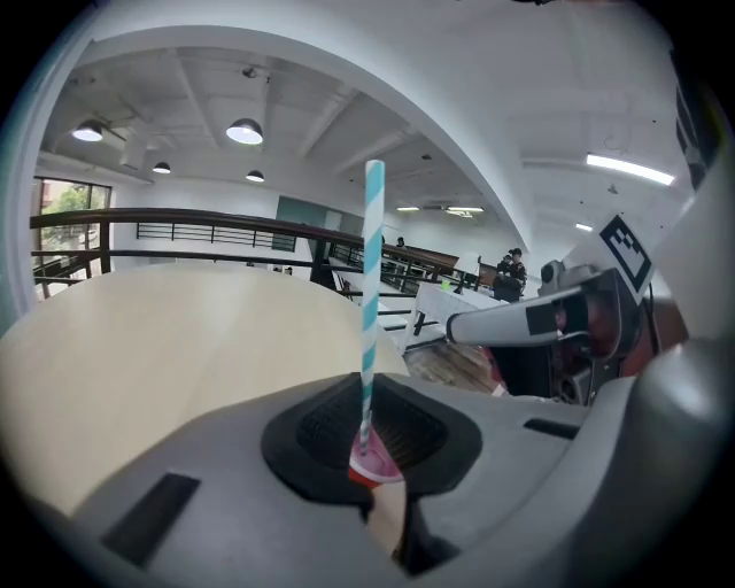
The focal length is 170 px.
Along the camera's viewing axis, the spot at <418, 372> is 5 feet out.
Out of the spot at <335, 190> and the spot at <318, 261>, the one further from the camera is the spot at <335, 190>.
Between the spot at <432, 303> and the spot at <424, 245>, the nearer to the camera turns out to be the spot at <432, 303>.
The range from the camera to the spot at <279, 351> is 1 foot.
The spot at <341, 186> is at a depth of 21 feet.
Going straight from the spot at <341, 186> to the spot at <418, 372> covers 23 feet.
